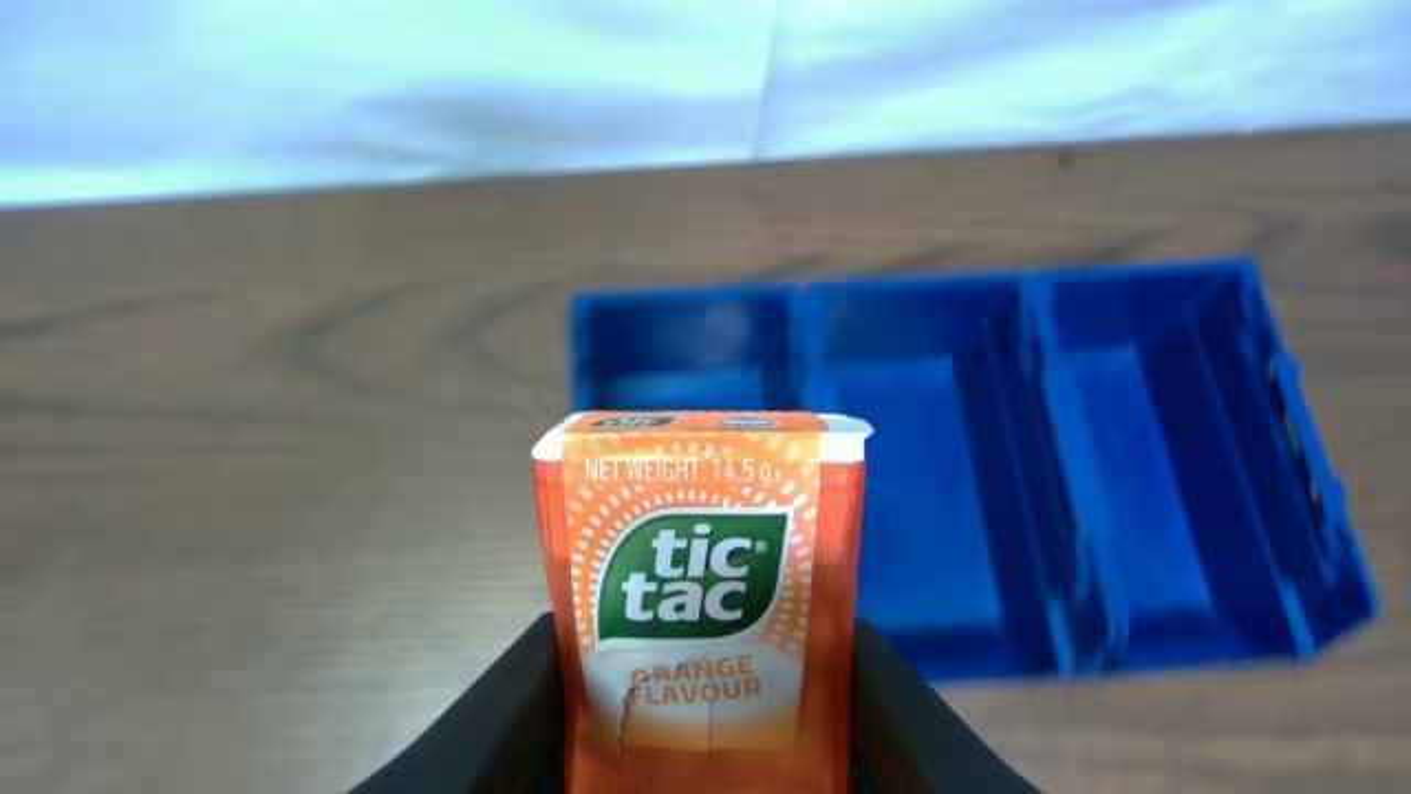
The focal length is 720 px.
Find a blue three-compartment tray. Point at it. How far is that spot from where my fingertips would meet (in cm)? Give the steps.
Where the fingertips would meet: at (691, 663), depth ≈ 9.6 cm
Blue three-compartment tray: at (1162, 550), depth ≈ 34.3 cm
Ahead = object depth - fingertip depth = 34.3 - 9.6 = 24.7 cm
Right of the fingertips ≈ 22.9 cm
Down from the fingertips ≈ 3.7 cm
Total distance = √(ahead² + right² + down²) = √(24.7² + 22.9² + 3.7²) = 33.9 cm
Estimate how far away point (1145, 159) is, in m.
0.428
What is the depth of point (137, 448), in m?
0.351
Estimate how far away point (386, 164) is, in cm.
37.5
